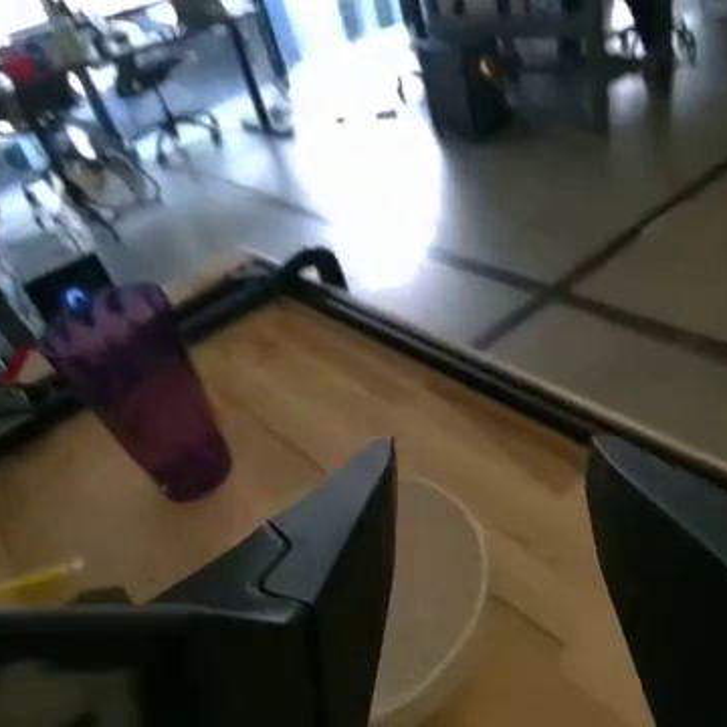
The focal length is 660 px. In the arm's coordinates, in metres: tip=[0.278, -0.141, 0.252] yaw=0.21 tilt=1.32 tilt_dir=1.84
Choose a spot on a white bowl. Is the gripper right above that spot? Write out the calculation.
White bowl: at (443, 574)
Where the gripper would land: below the image
Gap right in the image ≈ -0.075 m
Gap up in the image ≈ 0.173 m
Image right, in the arm's axes = (cos(yaw), sin(yaw)) = (cos(0.21), sin(0.21)) = (0.978, 0.208)
Image up, in the arm's axes = (-sin(yaw), cos(yaw)) = (-0.208, 0.978)
Move = gap right · image right + gap up · image up = -0.075 · (0.978, 0.208) + 0.173 · (-0.208, 0.978) = (-0.109, 0.154) m
Target = tip + move = (0.278, -0.141) + (-0.109, 0.154) = (0.169, 0.013) m
Distance to move = √((-0.109)² + 0.154²) = 0.189 m
Lined up (within 0.02 m)? 0.189 ≥ 0.02, so no
